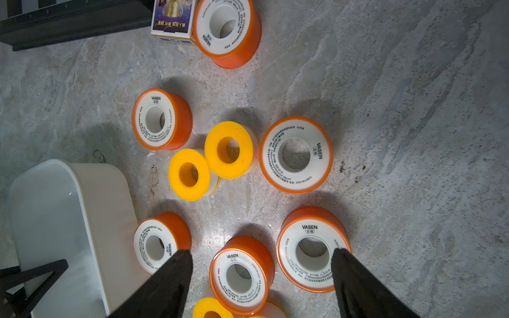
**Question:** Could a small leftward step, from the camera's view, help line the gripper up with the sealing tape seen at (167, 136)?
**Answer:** yes

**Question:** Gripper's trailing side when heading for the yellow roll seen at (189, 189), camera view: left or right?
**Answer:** right

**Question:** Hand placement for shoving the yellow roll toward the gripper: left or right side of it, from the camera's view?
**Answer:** left

